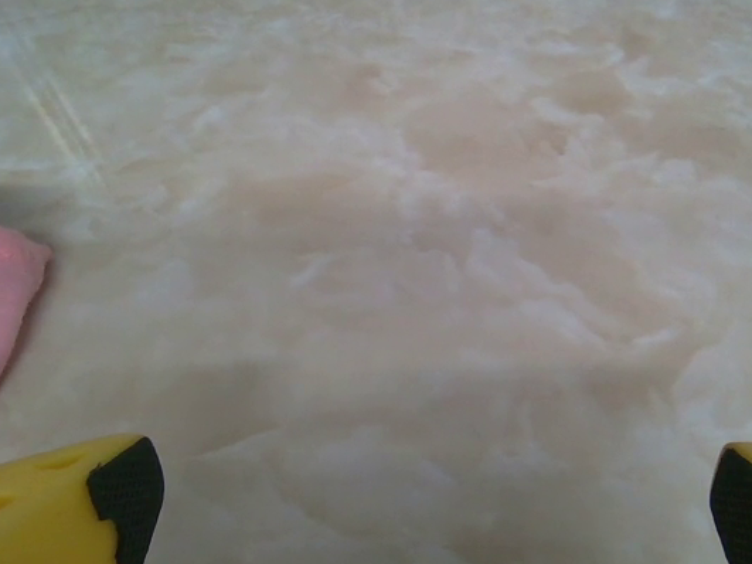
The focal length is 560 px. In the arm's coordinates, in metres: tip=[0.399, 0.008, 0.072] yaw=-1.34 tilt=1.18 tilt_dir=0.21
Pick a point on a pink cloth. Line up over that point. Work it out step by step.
Pink cloth: at (17, 260)
Spot straight below the gripper: (426, 558)
Gap right in the image: about -0.133 m
Gap up in the image: about 0.082 m
Image right, in the arm's axes = (cos(yaw), sin(yaw)) = (cos(-1.34), sin(-1.34)) = (0.229, -0.973)
Image up, in the arm's axes = (-sin(yaw), cos(yaw)) = (0.973, 0.229)
Move = gap right * image right + gap up * image up = -0.133 * (0.229, -0.973) + 0.082 * (0.973, 0.229) = (0.049, 0.148) m
New position = tip + move = (0.399, 0.008) + (0.049, 0.148) = (0.448, 0.156) m
Length of the move = sqrt(0.049^2 + 0.148^2) = 0.156 m
Lined up before moving (within 0.02 m)? 0.156 >= 0.02, so no
